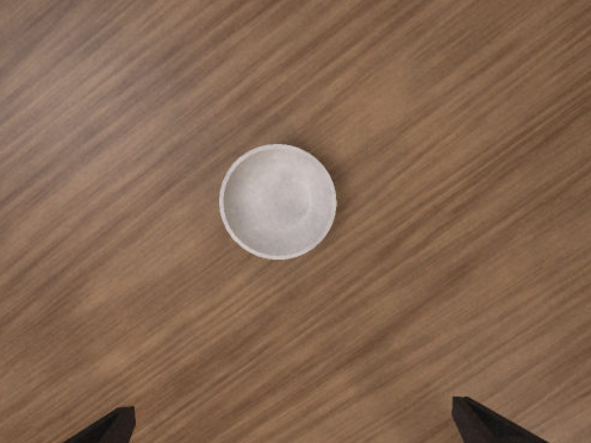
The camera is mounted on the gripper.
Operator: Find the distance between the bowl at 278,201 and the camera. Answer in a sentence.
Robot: That's 0.375 m.
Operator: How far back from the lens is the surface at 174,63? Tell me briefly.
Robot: Looks like 0.359 m.
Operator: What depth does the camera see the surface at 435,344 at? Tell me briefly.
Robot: Looks like 0.403 m.
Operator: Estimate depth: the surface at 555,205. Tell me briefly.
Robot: Depth: 0.377 m.
